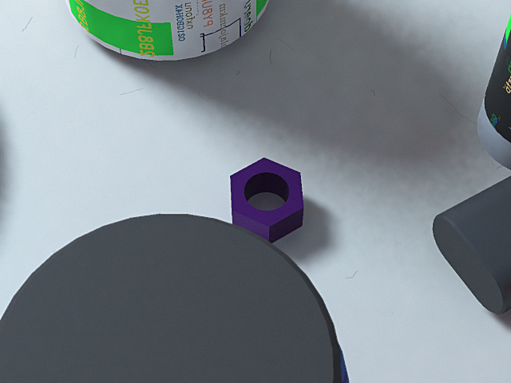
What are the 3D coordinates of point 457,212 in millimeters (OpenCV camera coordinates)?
(70, 7, 343)

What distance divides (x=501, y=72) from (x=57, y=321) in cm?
19.4

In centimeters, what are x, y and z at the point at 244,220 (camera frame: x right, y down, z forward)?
(-0.4, 1.0, 35.4)

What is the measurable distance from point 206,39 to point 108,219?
8.3cm

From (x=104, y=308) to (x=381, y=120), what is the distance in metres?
0.188

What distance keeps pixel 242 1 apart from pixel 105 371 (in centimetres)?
20.3

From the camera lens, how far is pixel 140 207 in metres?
0.369

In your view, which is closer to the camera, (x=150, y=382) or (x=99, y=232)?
(x=150, y=382)

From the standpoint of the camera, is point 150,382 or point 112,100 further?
point 112,100

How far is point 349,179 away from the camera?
0.376 meters

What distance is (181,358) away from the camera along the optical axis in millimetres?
226

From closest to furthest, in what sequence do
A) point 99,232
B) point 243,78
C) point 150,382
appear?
point 150,382, point 99,232, point 243,78

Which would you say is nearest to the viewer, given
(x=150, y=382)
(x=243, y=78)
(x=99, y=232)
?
(x=150, y=382)

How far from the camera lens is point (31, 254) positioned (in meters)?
0.358

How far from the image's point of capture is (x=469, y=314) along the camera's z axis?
0.346 metres

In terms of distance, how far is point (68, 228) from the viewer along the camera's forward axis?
364mm

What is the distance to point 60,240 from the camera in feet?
1.186

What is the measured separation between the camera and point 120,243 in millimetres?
242

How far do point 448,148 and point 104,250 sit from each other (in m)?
0.184

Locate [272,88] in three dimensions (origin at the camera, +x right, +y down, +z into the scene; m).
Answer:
(0.007, -0.042, 0.399)

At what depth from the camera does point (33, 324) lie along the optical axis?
0.230 m

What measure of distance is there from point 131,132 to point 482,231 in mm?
140
